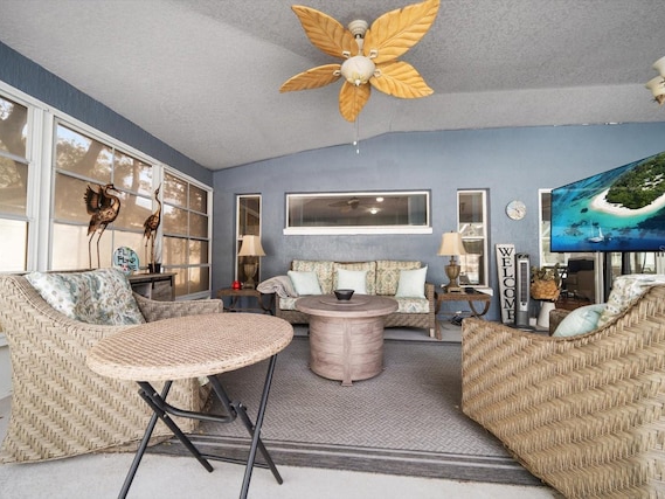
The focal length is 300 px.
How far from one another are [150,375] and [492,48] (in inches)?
140

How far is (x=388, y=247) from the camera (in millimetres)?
4697

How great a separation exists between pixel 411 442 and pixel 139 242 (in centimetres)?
351

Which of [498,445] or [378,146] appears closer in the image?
[498,445]

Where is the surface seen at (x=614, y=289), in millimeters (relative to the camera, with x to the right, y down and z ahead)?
(1100, 155, 1177)

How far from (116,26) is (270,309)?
3611 millimetres

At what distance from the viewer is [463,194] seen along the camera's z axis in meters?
4.69

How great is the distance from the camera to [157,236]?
3.75m

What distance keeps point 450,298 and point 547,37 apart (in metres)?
2.73

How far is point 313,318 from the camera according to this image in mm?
2407

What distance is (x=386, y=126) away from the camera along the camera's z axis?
4.46m

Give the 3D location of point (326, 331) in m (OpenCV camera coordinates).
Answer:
(-0.05, 0.63, 2.28)

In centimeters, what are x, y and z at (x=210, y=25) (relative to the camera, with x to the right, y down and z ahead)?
(-90, -167, 220)

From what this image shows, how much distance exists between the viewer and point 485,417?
152 cm

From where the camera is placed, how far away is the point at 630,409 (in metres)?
0.94

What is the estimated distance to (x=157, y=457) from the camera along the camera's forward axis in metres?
1.40

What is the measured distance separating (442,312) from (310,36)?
390 cm

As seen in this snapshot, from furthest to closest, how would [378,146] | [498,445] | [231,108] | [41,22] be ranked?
1. [378,146]
2. [231,108]
3. [41,22]
4. [498,445]

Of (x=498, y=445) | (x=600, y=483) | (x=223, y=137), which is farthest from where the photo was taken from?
(x=223, y=137)

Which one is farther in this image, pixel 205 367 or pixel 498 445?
pixel 498 445

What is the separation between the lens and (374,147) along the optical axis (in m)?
4.76

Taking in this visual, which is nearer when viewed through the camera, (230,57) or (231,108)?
(230,57)

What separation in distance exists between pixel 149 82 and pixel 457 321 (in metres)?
4.54
